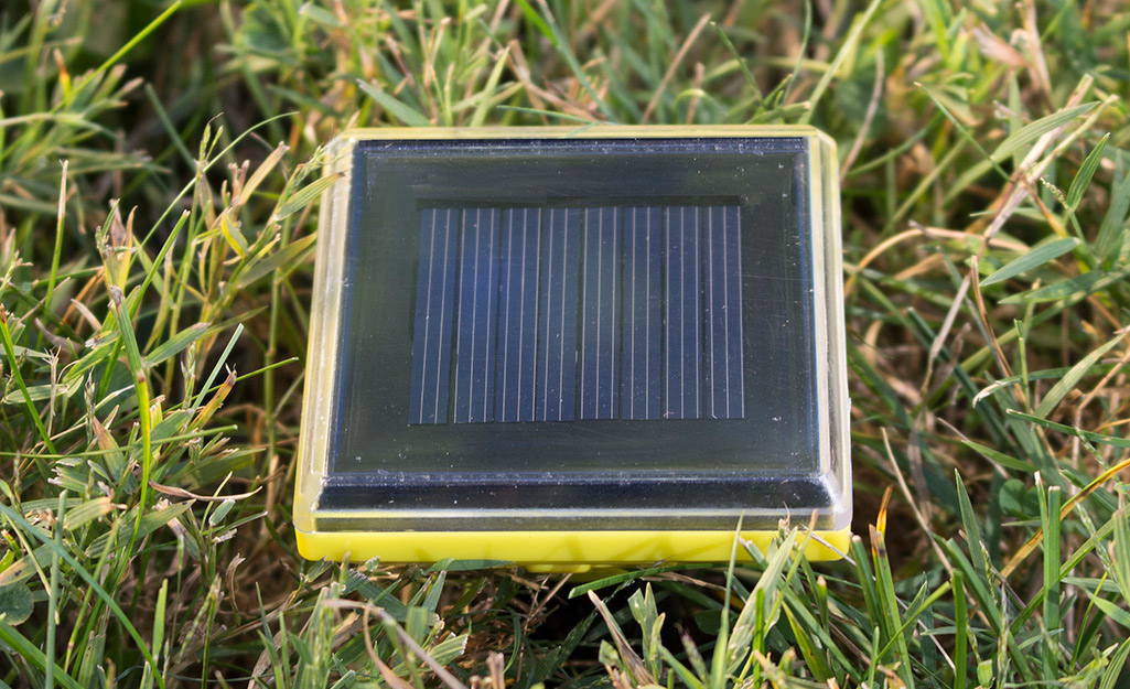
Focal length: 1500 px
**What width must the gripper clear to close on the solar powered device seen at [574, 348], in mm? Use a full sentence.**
For the solar powered device seen at [574, 348], the width is 99 millimetres.

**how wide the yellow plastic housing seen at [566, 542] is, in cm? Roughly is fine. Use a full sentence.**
For the yellow plastic housing seen at [566, 542], the width is 10 centimetres.

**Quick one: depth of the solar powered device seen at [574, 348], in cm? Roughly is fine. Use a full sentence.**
In this image, the depth of the solar powered device seen at [574, 348] is roughly 28 centimetres.

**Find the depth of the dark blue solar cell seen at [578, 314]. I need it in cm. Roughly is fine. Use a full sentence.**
From where the picture was taken, the dark blue solar cell seen at [578, 314] is about 28 centimetres away.

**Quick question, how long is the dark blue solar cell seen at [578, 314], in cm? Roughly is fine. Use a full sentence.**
The estimate for the length of the dark blue solar cell seen at [578, 314] is 6 centimetres.

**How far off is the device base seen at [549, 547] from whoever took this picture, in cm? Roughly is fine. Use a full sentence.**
The distance between the lens and the device base seen at [549, 547] is 27 centimetres.

